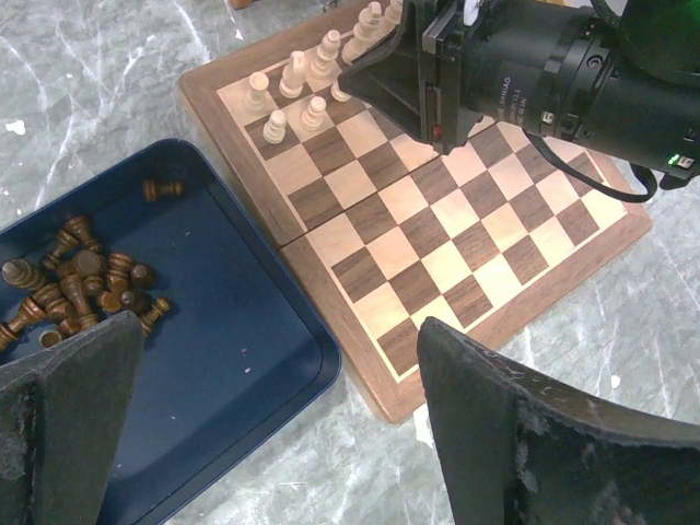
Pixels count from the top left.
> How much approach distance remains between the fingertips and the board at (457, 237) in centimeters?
16.1 cm.
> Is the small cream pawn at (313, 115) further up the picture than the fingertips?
Yes.
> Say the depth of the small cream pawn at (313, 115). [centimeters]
33.3 cm.
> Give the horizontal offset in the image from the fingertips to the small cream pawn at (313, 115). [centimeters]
1.5 cm to the right.
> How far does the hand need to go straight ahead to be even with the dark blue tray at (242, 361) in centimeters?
7.5 cm.
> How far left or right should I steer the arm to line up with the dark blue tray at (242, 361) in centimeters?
3.3 cm to the left.
